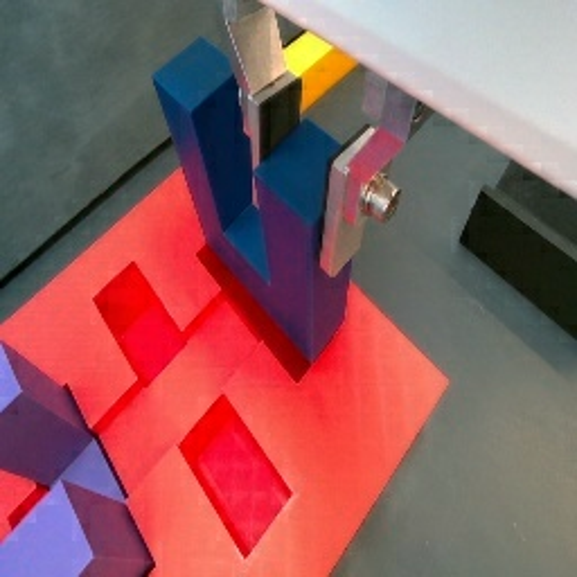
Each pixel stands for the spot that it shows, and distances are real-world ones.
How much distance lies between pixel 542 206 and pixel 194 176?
29.2 cm

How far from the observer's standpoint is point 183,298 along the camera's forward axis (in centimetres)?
23.9

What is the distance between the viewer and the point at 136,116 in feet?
1.174

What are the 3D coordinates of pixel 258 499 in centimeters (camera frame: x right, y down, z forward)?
(-1.5, 10.1, 22.7)

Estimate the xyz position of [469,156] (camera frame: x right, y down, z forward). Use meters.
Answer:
(0.186, -0.099, 0.345)

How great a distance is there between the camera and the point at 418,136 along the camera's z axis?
14.22 inches

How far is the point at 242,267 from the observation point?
0.715 feet

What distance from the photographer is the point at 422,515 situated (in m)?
0.226

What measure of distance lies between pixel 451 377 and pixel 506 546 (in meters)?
0.084

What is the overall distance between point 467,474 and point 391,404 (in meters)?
0.081

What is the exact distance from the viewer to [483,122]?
0.204ft

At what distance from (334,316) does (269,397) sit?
0.175ft

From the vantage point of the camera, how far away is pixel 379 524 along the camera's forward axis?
22.5 cm

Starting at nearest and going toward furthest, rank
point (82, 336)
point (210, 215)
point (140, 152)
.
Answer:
1. point (210, 215)
2. point (82, 336)
3. point (140, 152)

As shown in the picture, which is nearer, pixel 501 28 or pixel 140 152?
pixel 501 28

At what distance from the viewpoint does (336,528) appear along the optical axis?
0.586 feet

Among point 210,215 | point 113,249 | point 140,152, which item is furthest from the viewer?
point 140,152

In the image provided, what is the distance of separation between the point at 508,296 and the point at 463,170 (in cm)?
10.7

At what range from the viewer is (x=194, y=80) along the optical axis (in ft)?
0.536

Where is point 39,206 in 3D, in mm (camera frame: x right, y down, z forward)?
(-226, -59, 326)

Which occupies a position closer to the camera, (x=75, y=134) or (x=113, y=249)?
(x=113, y=249)

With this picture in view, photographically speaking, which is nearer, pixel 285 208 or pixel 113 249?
pixel 285 208

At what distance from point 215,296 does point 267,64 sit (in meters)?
0.134
